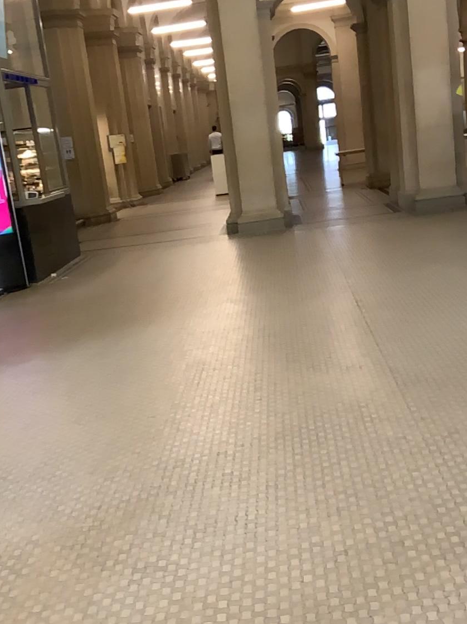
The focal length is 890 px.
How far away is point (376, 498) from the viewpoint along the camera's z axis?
3.45 meters

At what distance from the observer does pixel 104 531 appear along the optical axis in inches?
136

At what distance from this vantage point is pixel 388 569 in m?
2.89

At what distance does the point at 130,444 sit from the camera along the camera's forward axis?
4.42m

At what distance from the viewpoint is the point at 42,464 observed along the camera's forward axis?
4.27 m

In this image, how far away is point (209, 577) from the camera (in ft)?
9.79

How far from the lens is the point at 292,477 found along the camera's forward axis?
12.4 ft

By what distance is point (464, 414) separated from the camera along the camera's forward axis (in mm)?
4261

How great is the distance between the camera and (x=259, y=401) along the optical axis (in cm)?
481
